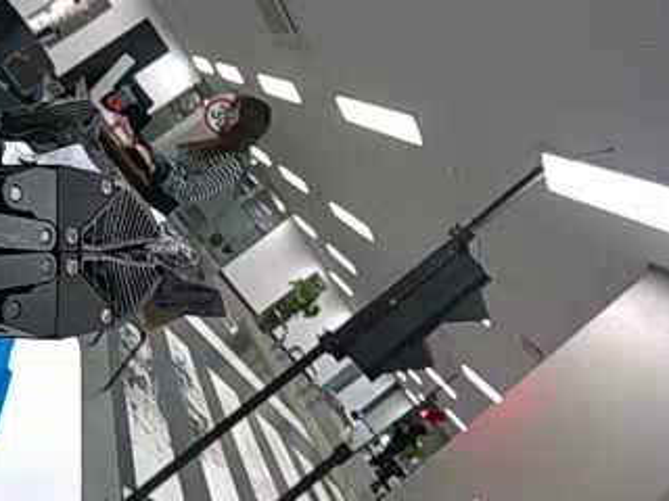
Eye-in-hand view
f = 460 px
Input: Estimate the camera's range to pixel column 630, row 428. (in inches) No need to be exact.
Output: 76in
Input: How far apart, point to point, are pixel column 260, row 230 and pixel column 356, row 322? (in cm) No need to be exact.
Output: 655cm
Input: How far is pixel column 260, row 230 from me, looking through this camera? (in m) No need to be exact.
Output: 8.34m
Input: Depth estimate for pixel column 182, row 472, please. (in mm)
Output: 2600mm
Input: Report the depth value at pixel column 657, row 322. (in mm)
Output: 2203mm
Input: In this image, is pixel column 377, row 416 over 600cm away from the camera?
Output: yes
